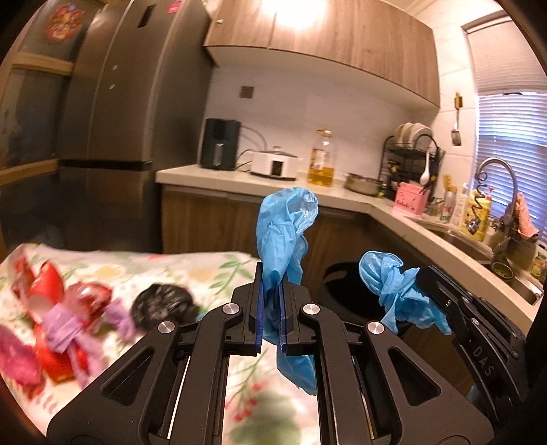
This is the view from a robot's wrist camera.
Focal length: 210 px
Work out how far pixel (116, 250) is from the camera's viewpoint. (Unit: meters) Somewhere near 0.804 meters.
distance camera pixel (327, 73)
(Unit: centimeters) Somewhere near 104.2 centimeters.
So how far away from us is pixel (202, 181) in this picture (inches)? Close to 33.0 inches.
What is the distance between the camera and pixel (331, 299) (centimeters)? About 31.4 centimeters.
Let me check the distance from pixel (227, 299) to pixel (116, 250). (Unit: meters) They're about 0.787 meters apart.
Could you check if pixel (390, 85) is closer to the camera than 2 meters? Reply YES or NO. YES
